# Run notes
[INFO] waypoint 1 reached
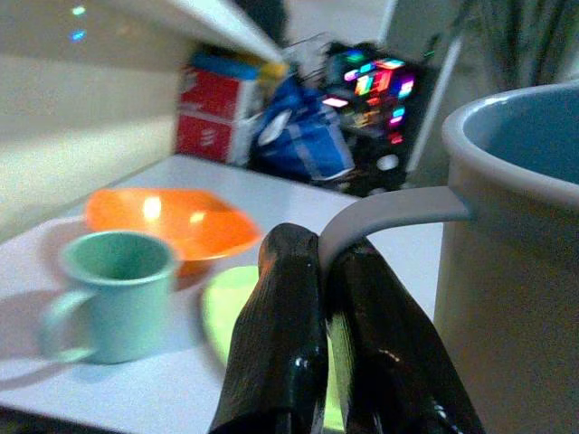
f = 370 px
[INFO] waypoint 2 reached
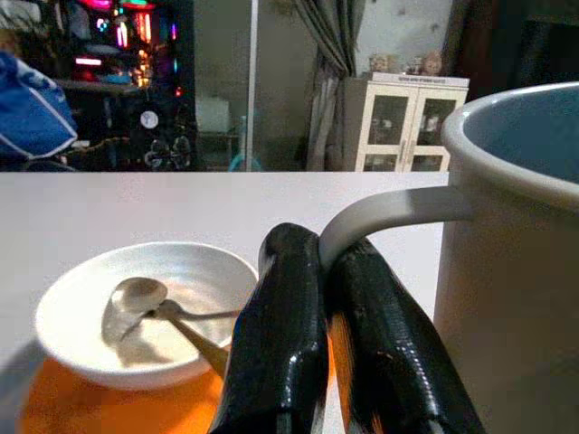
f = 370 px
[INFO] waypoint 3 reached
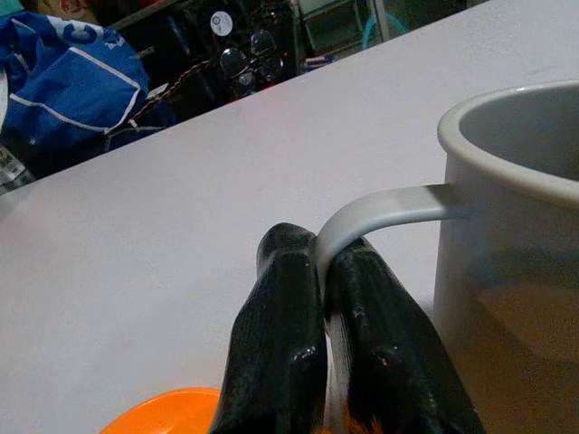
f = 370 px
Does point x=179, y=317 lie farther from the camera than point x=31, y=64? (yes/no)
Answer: no
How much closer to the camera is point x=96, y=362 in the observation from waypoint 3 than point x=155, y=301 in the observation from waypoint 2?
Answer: 4.9 cm
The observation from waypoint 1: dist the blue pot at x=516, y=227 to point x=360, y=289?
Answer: approximately 3.4 cm
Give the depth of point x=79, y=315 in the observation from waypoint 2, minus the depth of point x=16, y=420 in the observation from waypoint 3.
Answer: 4.6 cm
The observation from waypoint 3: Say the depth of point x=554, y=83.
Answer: approximately 11.1 cm
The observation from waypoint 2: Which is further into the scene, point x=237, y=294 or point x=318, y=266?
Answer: point x=237, y=294
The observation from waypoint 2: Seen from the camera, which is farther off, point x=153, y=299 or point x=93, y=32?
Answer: point x=93, y=32
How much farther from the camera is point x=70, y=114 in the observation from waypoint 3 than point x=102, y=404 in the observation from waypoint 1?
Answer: 40.3 cm
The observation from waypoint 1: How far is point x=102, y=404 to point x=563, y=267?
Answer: approximately 29.7 cm
